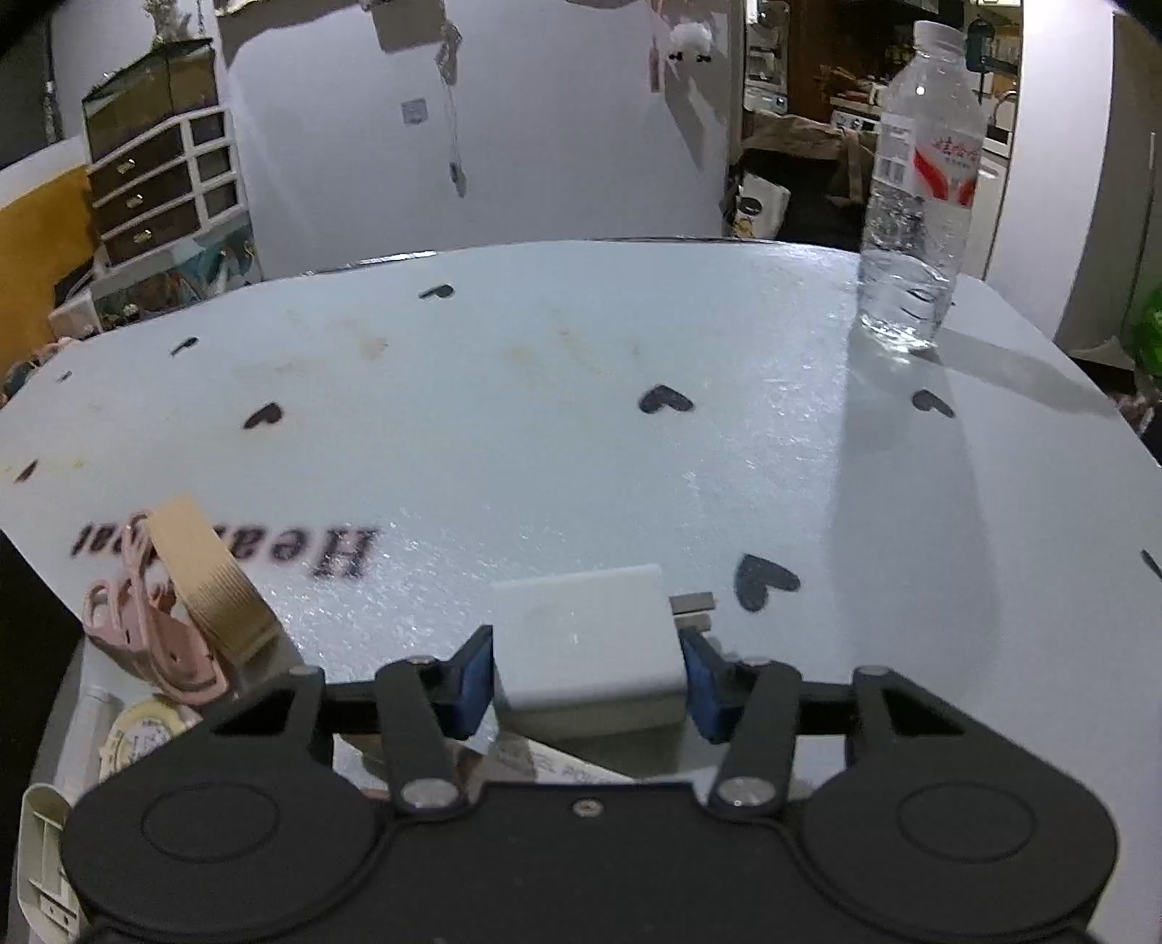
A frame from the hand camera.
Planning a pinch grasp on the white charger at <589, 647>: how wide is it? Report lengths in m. 0.044 m
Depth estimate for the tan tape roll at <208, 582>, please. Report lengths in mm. 145 mm
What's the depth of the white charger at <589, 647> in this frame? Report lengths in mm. 127 mm
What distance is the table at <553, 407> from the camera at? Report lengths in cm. 26.7 cm
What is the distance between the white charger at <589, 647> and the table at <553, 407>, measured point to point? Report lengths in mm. 164 mm
